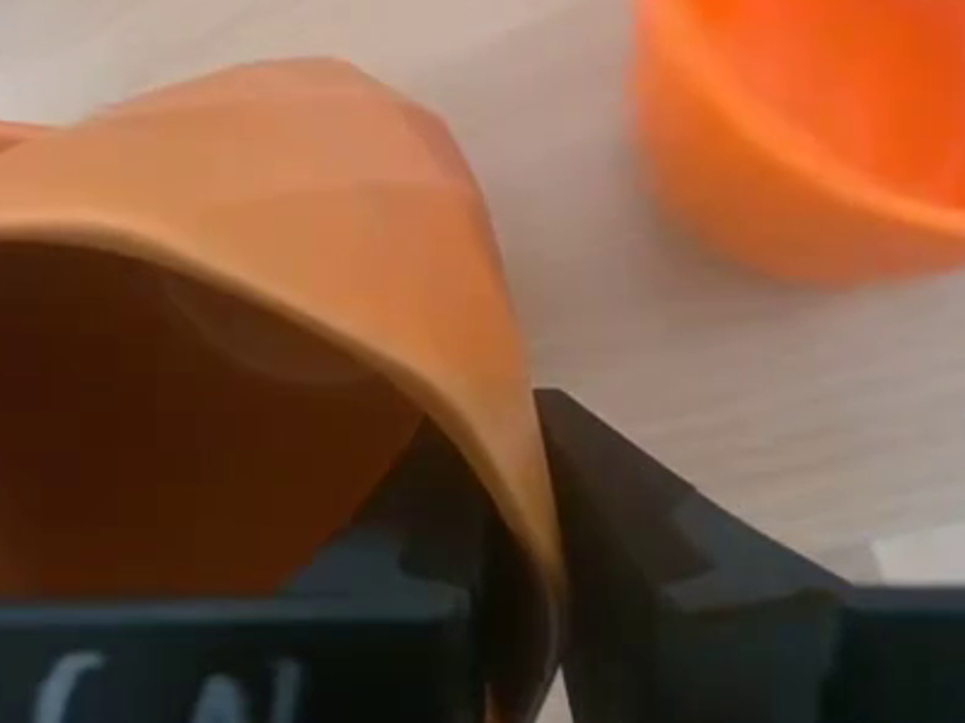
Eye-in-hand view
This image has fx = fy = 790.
- how much to nudge the hand left or right for the mug located at (66, 380)
(A) right: 2.8 inches
(B) left: 2.8 inches
- B
- What's the remaining forward stroke to the mug located at (66, 380)?
(A) 0.9 inches
(B) 2.0 inches
(C) 4.1 inches
(D) 0.4 inches
- A
